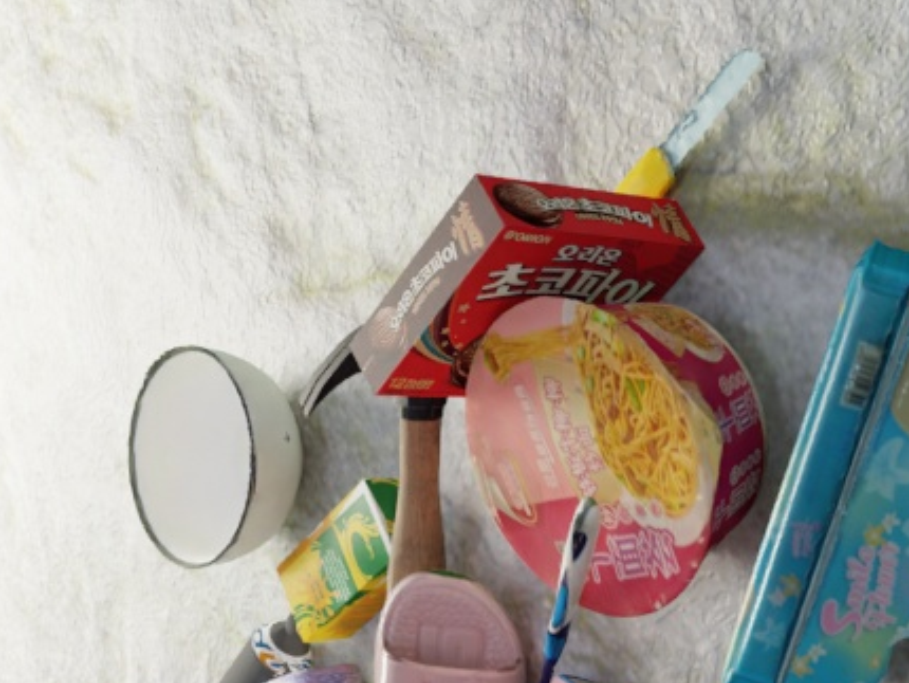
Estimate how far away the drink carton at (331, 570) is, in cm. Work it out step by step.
Opposite edges: (398, 488), (287, 602)
Real size ≈ 10.5 cm
Size in the image = sqrt((398 - 287)^2 + (602 - 488)^2) = 159 px
Focal length ≈ 1940 px
Distance from the camera = focal length * real size / size in the image = 1940 * 10.5 / 159 = 128.1 cm
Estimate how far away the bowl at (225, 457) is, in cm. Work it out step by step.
Opposite edges: (202, 347), (202, 568)
Real size ≈ 15.4 cm
Size in the image = 568 - 347 = 221 px
Distance from the camera = focal length * real size / size in the image = 1940 * 15.4 / 221 = 135.2 cm
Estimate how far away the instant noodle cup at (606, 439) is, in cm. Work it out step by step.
Opposite edges: (614, 305), (614, 617)
Real size ≈ 16.9 cm
Size in the image = 617 - 305 = 312 px
Distance from the camera = focal length * real size / size in the image = 1940 * 16.9 / 312 = 105.1 cm
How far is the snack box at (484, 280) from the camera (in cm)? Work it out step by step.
Opposite edges: (352, 358), (679, 202)
Real size ≈ 19.9 cm
Size in the image = sqrt((679 - 352)^2 + (358 - 202)^2) = 362 px
Distance from the camera = focal length * real size / size in the image = 1940 * 19.9 / 362 = 106.6 cm
